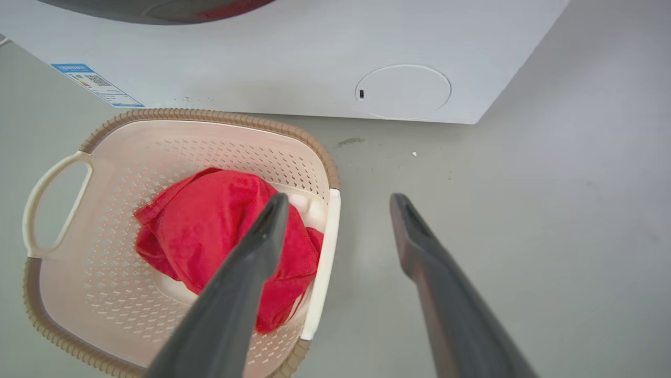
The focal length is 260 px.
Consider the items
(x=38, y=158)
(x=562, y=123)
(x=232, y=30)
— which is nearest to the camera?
(x=232, y=30)

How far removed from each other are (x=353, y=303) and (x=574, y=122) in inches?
16.27

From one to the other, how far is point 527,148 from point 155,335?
54.6 cm

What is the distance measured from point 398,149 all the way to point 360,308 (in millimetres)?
236

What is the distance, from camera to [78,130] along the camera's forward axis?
511mm

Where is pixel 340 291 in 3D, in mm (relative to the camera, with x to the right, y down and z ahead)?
(11, 140, 355)

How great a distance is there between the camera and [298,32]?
10.32 inches

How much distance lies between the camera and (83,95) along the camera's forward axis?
20.84 inches

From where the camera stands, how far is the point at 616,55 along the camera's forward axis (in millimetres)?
381

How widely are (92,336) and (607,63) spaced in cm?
77.0

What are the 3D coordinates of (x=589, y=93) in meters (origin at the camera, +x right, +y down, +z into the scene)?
(0.387, -0.144, 0.374)

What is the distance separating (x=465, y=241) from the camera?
349 mm

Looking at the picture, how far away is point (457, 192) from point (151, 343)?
1.384 feet

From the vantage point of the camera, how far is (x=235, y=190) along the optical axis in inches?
13.54

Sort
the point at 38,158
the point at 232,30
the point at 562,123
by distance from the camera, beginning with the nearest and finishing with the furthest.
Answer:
the point at 232,30
the point at 562,123
the point at 38,158

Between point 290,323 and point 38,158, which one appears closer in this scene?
point 290,323

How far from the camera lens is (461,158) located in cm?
38.2

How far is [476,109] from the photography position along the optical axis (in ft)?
1.119

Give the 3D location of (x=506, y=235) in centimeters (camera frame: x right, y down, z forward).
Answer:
(23.5, 6.3, 34.7)

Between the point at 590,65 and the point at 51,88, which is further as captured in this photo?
the point at 51,88

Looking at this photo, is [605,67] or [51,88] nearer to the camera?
[605,67]

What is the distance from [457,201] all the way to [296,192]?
0.742 ft

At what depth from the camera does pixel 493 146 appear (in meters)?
0.381
